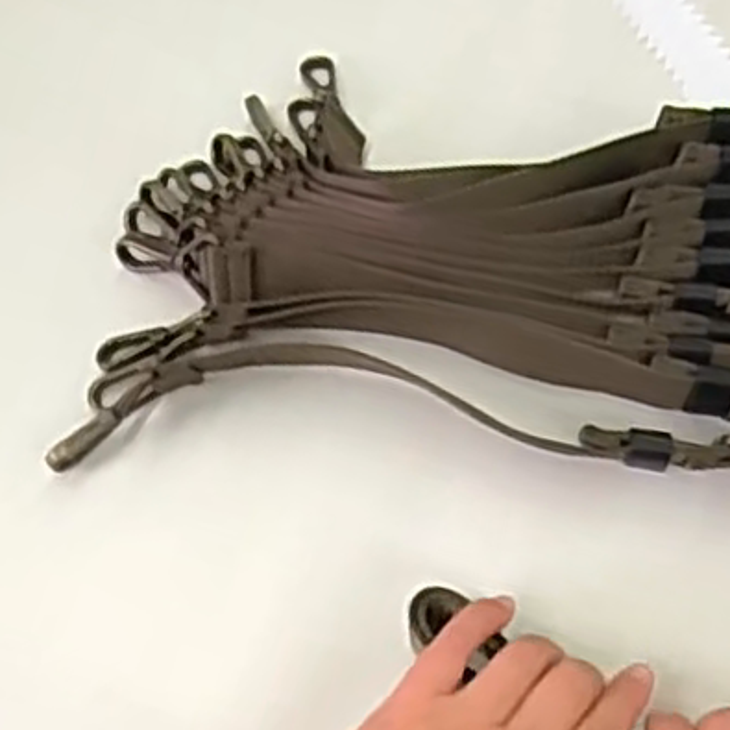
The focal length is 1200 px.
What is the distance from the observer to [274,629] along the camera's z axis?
52.8cm

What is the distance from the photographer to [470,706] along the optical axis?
0.438 metres

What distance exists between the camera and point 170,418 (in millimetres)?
570

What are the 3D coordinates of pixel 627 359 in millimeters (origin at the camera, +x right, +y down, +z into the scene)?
(117, -3, 532)

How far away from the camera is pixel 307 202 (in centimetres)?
57.7

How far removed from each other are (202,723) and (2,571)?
11.5cm

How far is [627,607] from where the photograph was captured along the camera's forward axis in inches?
20.33

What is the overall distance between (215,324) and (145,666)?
0.496ft

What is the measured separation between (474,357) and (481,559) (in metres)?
0.096

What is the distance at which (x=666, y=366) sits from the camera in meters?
0.524

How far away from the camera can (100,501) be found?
0.555 m

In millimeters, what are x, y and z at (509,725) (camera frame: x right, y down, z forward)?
(52, 128, 436)

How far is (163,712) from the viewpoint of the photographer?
0.506m

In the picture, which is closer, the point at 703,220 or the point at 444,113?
the point at 703,220

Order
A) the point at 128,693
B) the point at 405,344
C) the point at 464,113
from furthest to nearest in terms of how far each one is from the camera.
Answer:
the point at 464,113 → the point at 405,344 → the point at 128,693

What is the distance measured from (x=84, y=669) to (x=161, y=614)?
0.126 feet

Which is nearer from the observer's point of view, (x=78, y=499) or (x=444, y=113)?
(x=78, y=499)

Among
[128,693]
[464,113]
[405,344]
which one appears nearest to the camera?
[128,693]

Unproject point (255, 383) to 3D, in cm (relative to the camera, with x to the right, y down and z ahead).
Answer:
(-5.2, 0.8, 57.8)

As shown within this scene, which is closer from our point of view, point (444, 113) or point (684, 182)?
point (684, 182)

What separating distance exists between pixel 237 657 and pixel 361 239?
7.76 inches

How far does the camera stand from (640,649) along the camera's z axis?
509mm

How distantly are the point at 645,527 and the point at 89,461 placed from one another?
253 mm
